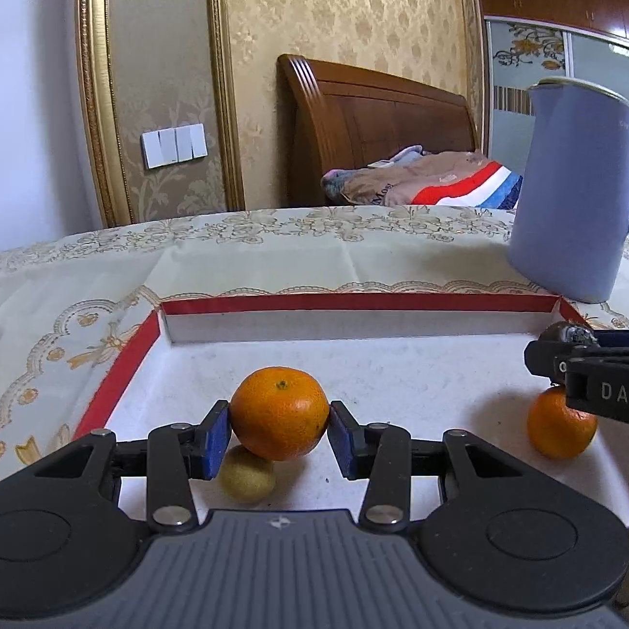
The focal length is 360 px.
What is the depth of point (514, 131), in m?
2.509
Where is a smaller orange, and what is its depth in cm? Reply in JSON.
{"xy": [561, 431], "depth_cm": 13.8}
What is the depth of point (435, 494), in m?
0.145
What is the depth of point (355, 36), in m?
1.107
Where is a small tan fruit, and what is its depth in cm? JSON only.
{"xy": [246, 477], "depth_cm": 14.6}
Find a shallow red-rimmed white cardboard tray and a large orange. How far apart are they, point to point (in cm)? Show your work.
Shallow red-rimmed white cardboard tray: at (428, 363), depth: about 22.5 cm
Large orange: at (278, 409), depth: about 13.2 cm
Offset across the image: about 10.0 cm
Depth offset = 22.5 - 13.2 = 9.3 cm
Distance = sqrt(offset across the image^2 + depth offset^2) = sqrt(10.0^2 + 9.3^2) = 13.7 cm
